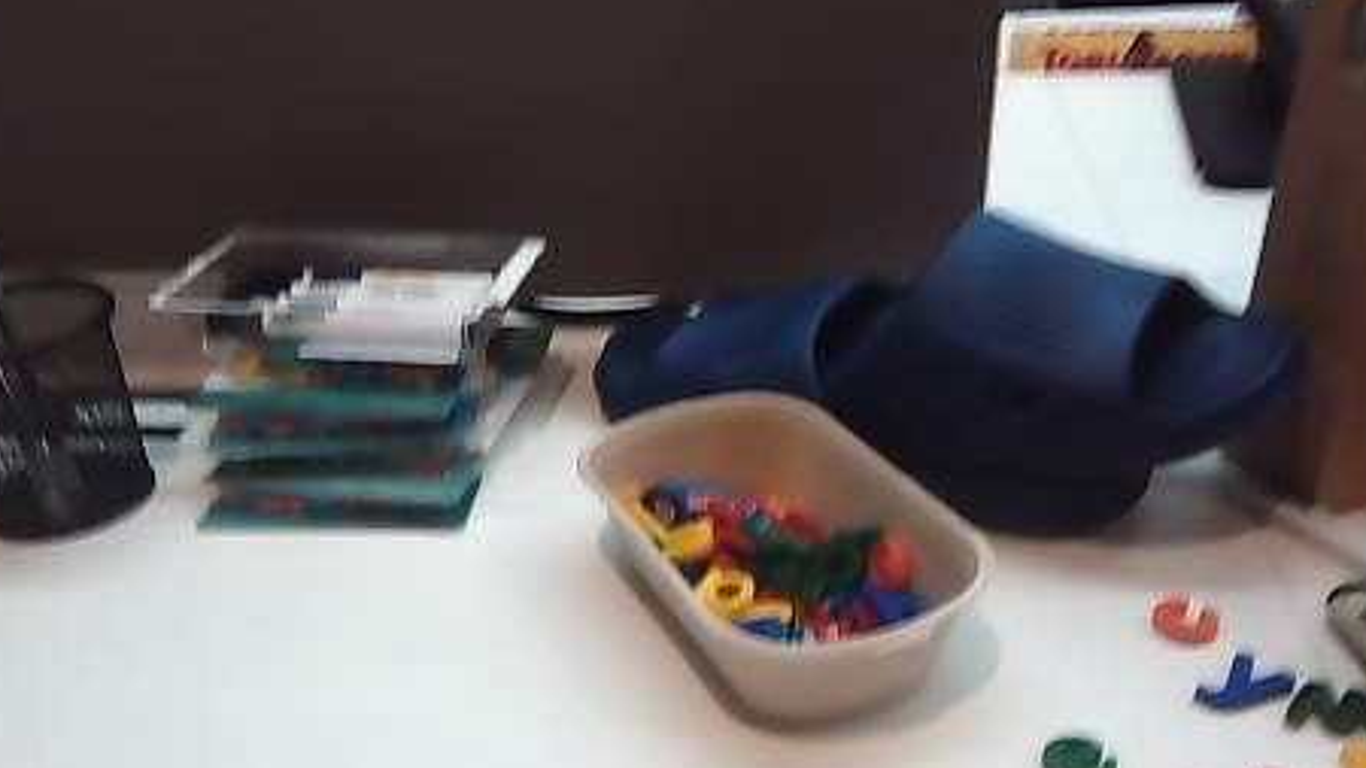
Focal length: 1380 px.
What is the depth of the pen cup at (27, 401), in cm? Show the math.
Real span: about 11.1 cm
Edge pixels: (6, 306), (59, 537)
Span in the image = sqrt((59 - 6)^2 + (537 - 306)^2) = 237 px
Distance = focal length * real span / span in the image = 1380 * 11.1 / 237 = 64.6 cm
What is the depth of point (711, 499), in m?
0.604
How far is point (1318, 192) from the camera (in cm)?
55.4
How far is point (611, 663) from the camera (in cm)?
54.2
